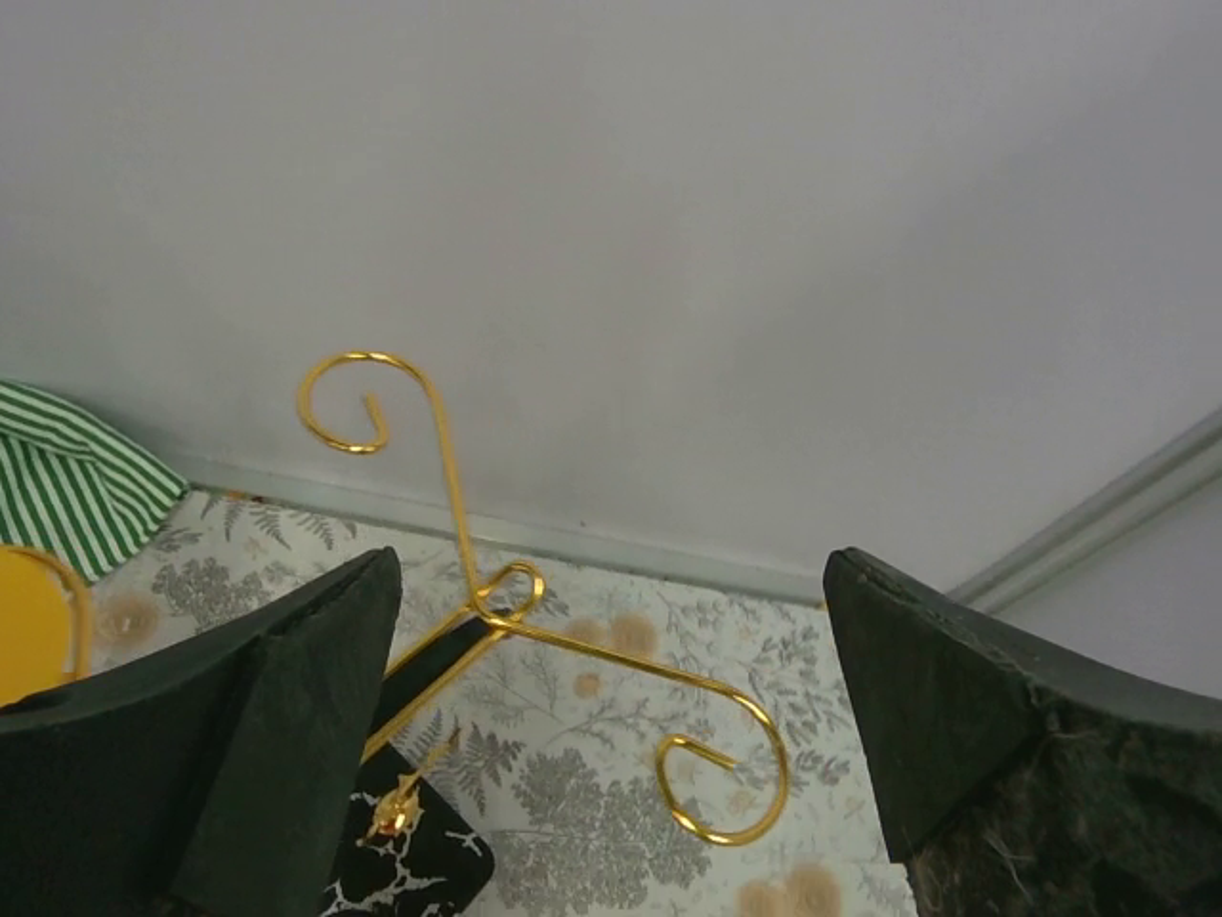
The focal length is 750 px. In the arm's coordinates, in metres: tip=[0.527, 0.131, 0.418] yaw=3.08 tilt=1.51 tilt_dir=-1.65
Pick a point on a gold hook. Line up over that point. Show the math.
Gold hook: at (506, 625)
Spot straight below the gripper: (459, 861)
Error right in the picture ~ -0.008 m (as if seen from straight overhead; perspective puts the point's pixel right of the landing spot)
Error up in the picture ~ 0.044 m
Picture right, in the arm's axes = (cos(yaw), sin(yaw)) = (cos(3.08), sin(3.08)) = (-0.998, 0.062)
Picture up, in the arm's axes = (-sin(yaw), cos(yaw)) = (-0.062, -0.998)
Move = error right * picture right + error up * picture up = -0.008 * (-0.998, 0.062) + 0.044 * (-0.062, -0.998) = (0.005, -0.044) m
Goal = tip + move = (0.527, 0.131) + (0.005, -0.044) = (0.532, 0.087) m
Length of the move = sqrt(0.005**2 + (-0.044)**2) = 0.044 m
Lined up already (within 0.02 m)? 0.044 >= 0.02, so no
